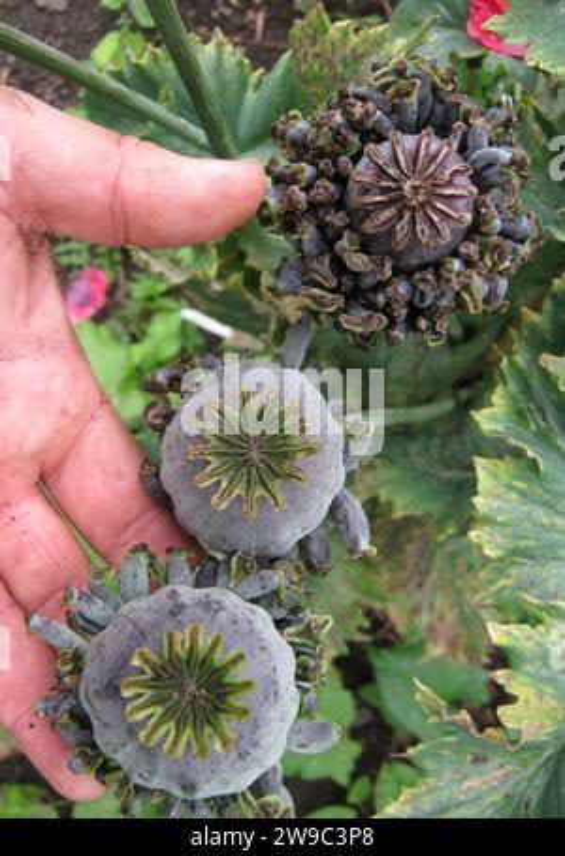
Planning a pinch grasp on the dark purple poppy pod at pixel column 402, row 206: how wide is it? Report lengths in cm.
6.4 cm
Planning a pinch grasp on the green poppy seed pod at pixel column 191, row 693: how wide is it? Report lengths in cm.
4.9 cm
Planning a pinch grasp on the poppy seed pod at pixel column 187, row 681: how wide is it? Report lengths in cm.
7.4 cm
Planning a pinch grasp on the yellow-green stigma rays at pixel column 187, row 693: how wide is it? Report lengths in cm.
2.9 cm
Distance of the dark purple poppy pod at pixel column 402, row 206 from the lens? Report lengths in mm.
358 mm
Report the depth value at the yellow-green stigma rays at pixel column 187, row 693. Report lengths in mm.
333 mm
